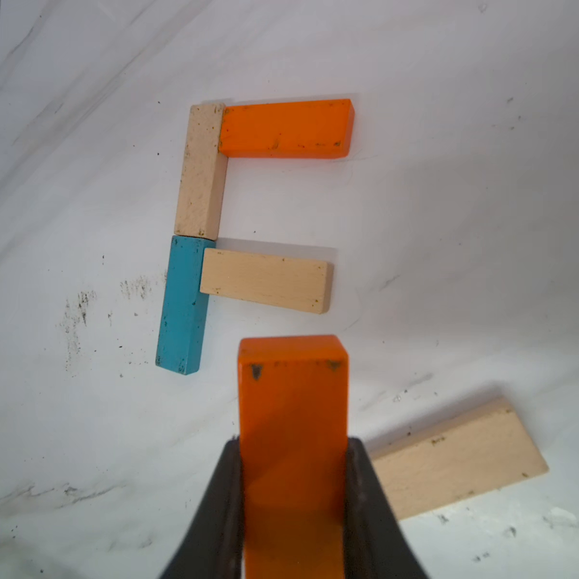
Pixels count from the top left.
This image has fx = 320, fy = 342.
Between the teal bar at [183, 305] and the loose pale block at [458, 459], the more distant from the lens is the teal bar.
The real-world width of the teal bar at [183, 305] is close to 33 millimetres.
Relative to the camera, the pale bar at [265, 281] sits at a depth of 204 millimetres.
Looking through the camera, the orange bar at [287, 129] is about 204 millimetres away.
